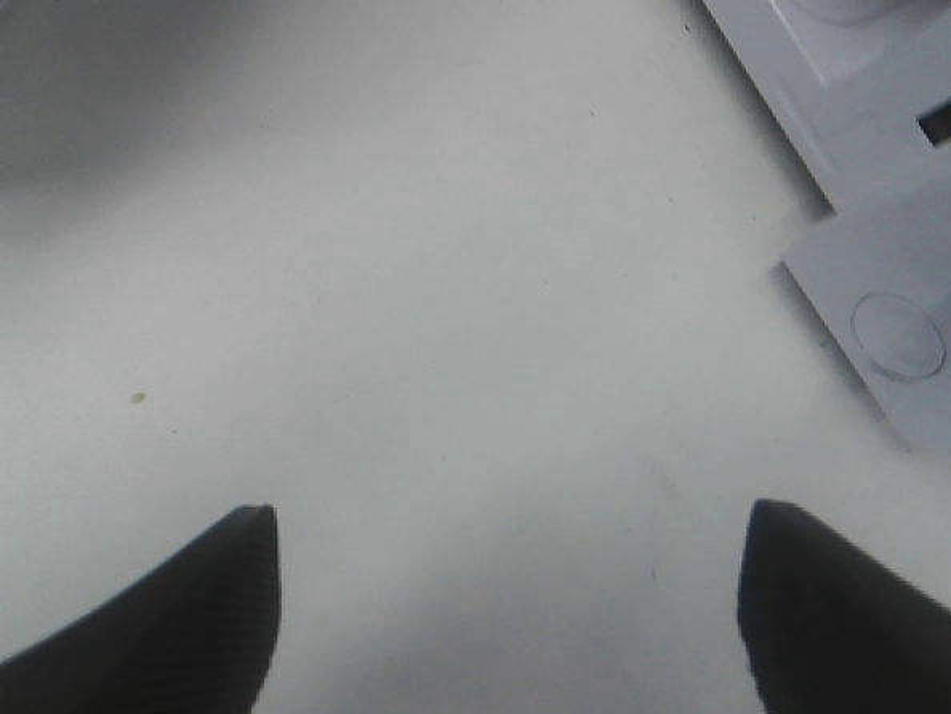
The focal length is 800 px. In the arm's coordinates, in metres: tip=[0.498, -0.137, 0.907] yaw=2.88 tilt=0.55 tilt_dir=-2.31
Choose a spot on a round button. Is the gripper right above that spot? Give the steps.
Round button: at (898, 335)
Where the gripper would land: (372, 497)
Gap right in the image: about 0.183 m
Gap up in the image: about 0.059 m
Image right, in the arm's axes = (cos(yaw), sin(yaw)) = (cos(2.88), sin(2.88)) = (-0.966, 0.259)
Image up, in the arm's axes = (-sin(yaw), cos(yaw)) = (-0.259, -0.966)
Move = gap right * image right + gap up * image up = 0.183 * (-0.966, 0.259) + 0.059 * (-0.259, -0.966) = (-0.192, -0.010) m
Target = tip + move = (0.498, -0.137) + (-0.192, -0.010) = (0.306, -0.147) m
Length of the move = sqrt((-0.192)^2 + (-0.010)^2) = 0.192 m
Lined up (within 0.02 m)? 0.192 >= 0.02, so no
